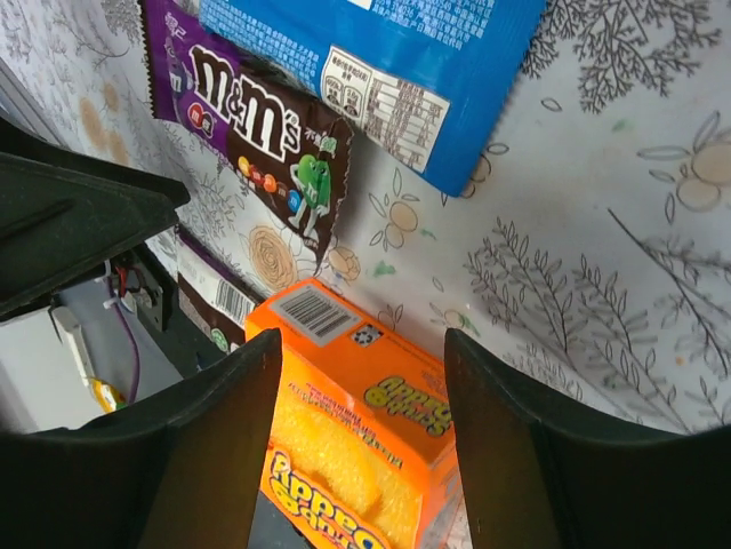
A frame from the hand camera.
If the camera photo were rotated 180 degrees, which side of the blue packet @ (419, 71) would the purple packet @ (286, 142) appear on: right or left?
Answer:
Right.
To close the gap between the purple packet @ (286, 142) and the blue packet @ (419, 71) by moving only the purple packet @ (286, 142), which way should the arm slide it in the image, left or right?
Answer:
Right.
